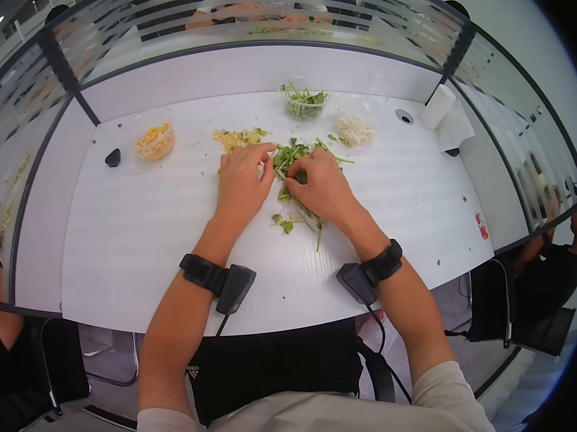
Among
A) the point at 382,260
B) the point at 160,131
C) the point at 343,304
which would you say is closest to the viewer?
the point at 382,260

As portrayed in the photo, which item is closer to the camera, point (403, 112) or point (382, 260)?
point (382, 260)

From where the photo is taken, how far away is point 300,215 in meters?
0.360

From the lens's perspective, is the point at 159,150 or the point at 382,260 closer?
the point at 382,260

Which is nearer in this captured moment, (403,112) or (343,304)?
(343,304)

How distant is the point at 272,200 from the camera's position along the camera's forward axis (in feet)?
1.200

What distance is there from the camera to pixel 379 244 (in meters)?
0.285

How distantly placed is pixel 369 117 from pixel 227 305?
0.487 m

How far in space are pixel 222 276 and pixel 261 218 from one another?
11.6cm

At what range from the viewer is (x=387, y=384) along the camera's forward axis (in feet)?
1.151

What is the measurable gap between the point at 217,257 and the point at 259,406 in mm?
299

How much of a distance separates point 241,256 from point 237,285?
0.062 m

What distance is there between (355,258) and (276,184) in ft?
0.588

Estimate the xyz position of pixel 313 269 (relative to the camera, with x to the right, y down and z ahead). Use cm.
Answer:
(4.0, 8.2, 33.2)

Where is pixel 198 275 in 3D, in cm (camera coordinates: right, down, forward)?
(-11.2, 7.8, 25.8)

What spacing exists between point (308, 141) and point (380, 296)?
1.024 ft

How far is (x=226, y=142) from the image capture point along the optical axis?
15.65 inches

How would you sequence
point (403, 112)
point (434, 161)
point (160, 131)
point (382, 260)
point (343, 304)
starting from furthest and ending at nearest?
1. point (403, 112)
2. point (434, 161)
3. point (160, 131)
4. point (343, 304)
5. point (382, 260)

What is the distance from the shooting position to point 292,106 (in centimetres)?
42.8

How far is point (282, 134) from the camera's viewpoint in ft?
1.385

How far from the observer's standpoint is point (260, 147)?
12.17 inches

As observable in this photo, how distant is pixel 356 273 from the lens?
0.964 feet

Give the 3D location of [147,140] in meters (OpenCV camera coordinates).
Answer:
(-0.266, -0.143, 0.341)
